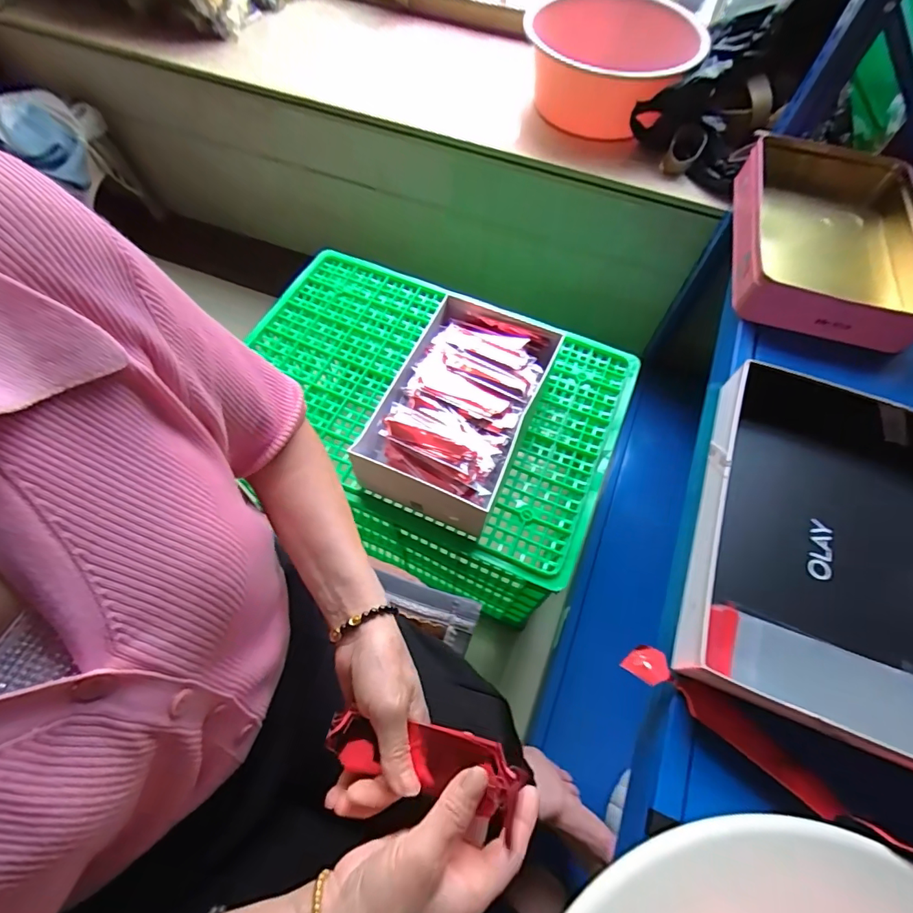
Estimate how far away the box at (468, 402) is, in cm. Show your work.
Edge pixels: (491, 308), (408, 509)
Actual size ≈ 33.5 cm
Apparent size = √((491 - 408)² + (509 - 308)²) = 217 px
Focal length ≈ 470 px
Distance from the camera = focal length × actual size / apparent size = 470 × 33.5 / 217 = 72.6 cm
